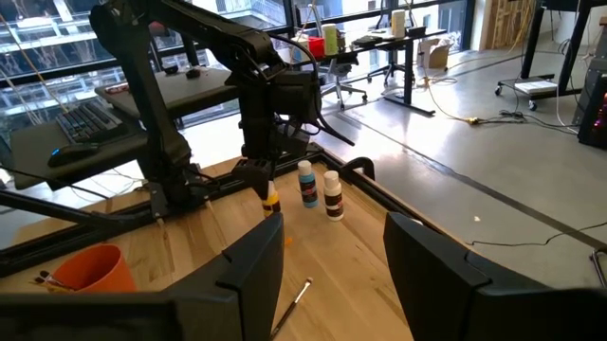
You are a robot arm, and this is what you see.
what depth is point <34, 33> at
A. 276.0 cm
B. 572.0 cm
A. 276.0 cm
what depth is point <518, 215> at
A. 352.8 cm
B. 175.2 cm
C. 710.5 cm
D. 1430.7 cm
B. 175.2 cm
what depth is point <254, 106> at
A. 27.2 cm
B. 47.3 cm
B. 47.3 cm
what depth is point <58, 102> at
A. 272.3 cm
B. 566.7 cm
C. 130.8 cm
A. 272.3 cm
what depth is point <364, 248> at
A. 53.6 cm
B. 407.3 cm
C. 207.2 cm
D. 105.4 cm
A. 53.6 cm
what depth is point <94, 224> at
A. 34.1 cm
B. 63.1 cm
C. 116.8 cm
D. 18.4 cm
B. 63.1 cm
